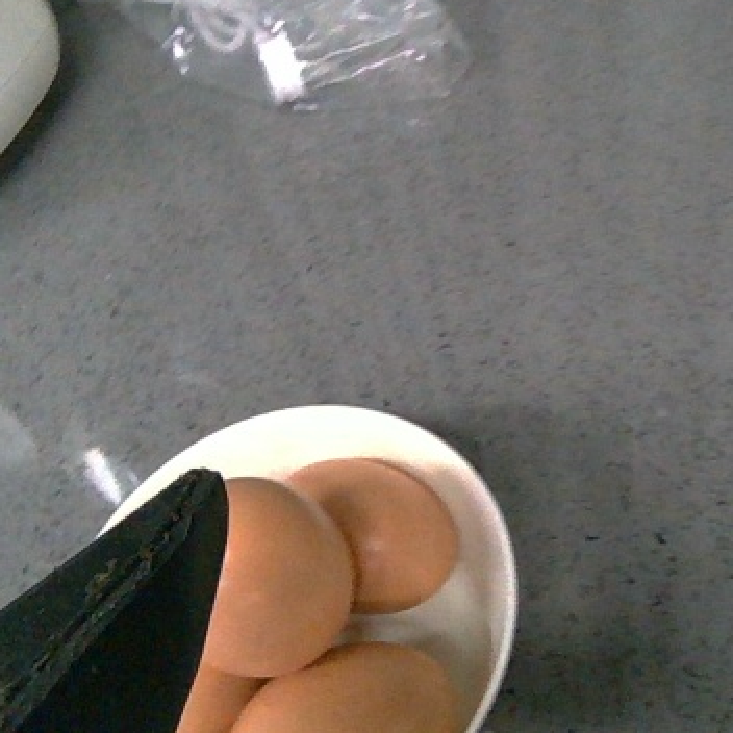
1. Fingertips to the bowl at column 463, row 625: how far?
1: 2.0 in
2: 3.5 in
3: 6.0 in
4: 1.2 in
3: 6.0 in
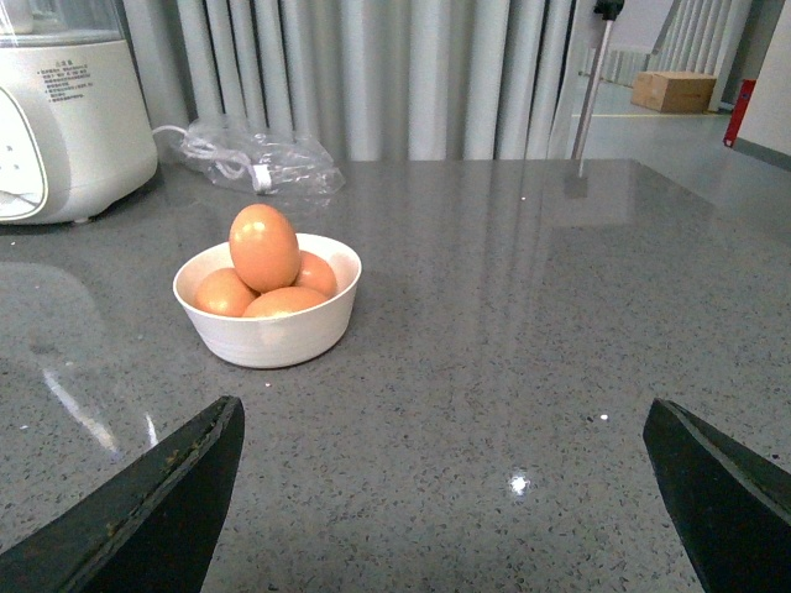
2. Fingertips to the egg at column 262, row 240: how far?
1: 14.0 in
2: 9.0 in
2: 9.0 in
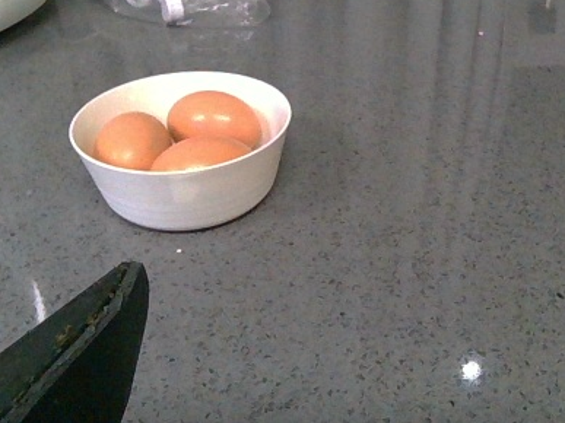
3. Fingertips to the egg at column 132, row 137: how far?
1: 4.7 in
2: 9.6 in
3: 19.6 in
2: 9.6 in
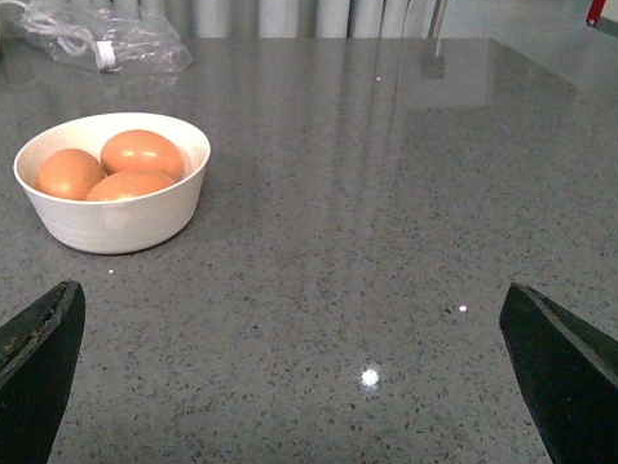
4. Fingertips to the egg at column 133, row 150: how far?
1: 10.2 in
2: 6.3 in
1: 10.2 in
